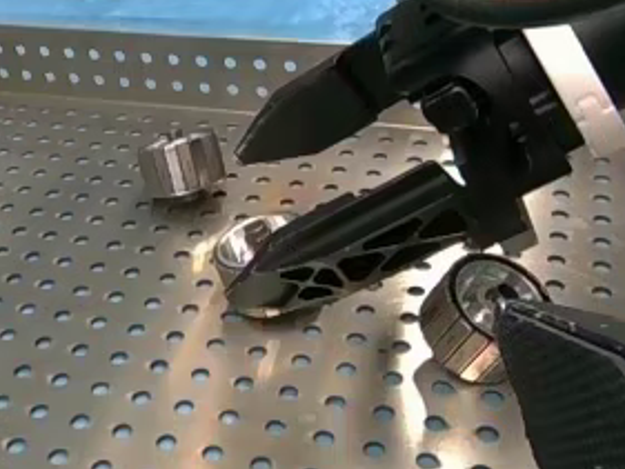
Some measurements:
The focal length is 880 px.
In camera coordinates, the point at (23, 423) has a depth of 259 mm.
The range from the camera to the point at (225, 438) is 258 mm.
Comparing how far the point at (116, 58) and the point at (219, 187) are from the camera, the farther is the point at (116, 58).
